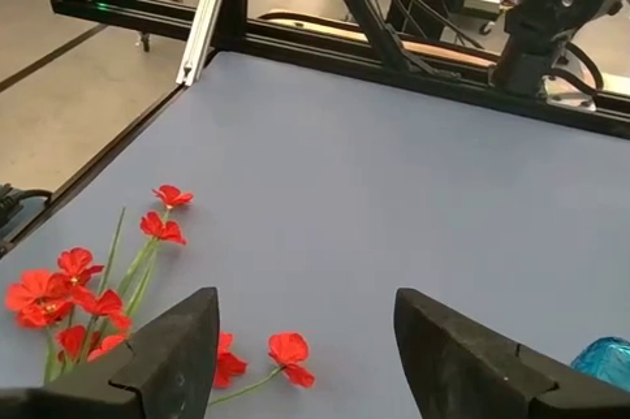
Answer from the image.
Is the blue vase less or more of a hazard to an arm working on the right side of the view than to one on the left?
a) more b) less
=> a
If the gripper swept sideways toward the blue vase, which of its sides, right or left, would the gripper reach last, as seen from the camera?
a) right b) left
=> a
